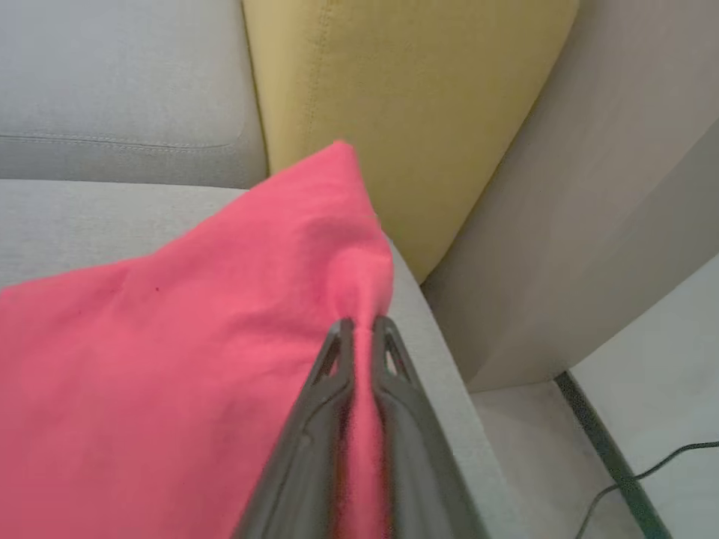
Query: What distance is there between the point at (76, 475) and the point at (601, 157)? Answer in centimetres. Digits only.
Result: 47.2
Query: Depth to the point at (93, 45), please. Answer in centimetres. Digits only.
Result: 52.5
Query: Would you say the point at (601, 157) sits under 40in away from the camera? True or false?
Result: true
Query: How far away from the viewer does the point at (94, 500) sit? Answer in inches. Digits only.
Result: 5.1
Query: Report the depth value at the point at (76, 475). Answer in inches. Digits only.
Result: 5.3
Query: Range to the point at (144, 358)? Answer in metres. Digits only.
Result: 0.165
